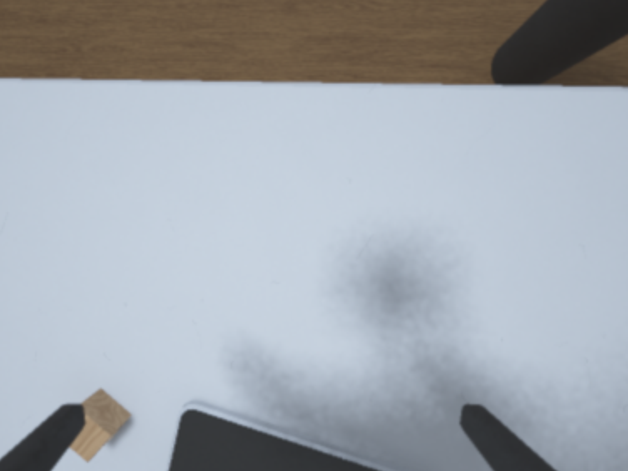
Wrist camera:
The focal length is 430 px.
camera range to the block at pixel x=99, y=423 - 21.0 centimetres.
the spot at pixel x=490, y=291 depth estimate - 20.9 centimetres.
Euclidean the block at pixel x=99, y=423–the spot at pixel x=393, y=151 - 20.3 centimetres.
